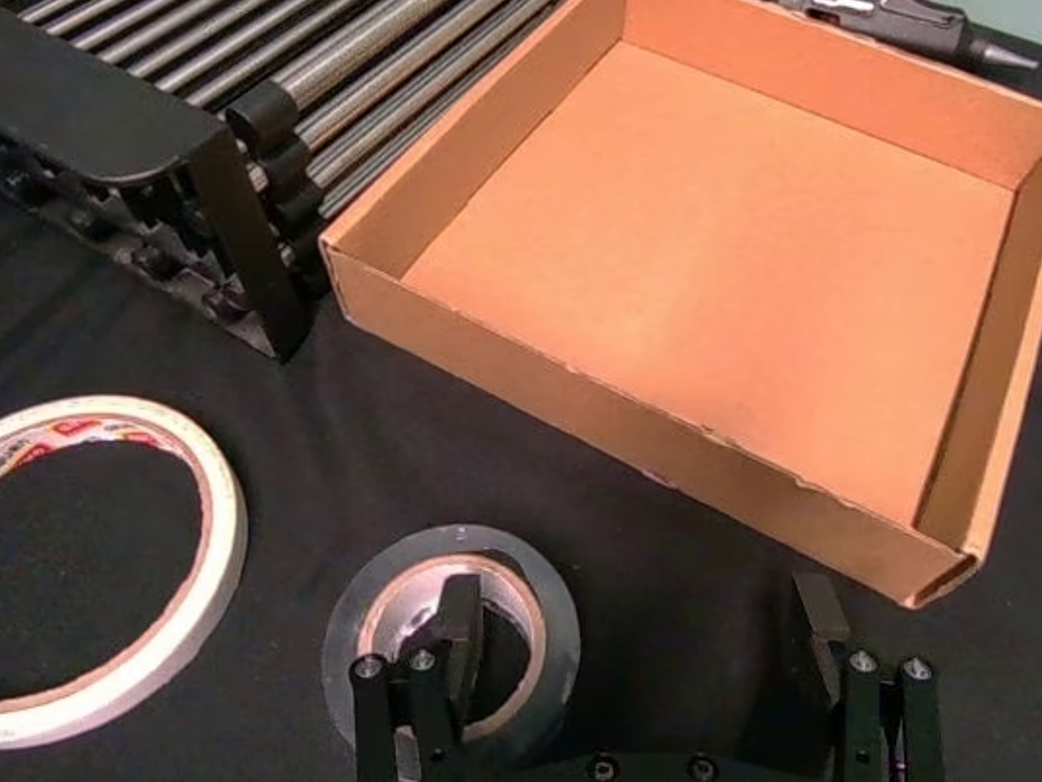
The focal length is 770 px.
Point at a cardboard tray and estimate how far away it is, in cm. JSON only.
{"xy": [746, 241], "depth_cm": 29.0}
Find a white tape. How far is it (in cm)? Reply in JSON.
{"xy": [55, 715], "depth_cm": 17.5}
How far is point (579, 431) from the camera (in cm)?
23.3
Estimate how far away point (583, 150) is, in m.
0.312
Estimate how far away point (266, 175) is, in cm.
21.0
